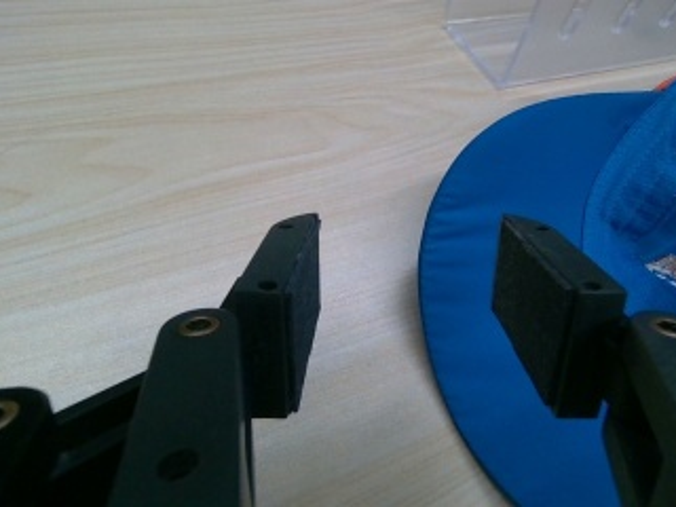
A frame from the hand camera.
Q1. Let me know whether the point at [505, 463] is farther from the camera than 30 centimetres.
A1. no

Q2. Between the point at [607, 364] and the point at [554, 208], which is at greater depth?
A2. the point at [554, 208]

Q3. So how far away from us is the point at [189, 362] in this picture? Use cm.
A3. approximately 6.7 centimetres

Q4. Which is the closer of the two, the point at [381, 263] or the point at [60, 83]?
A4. the point at [381, 263]

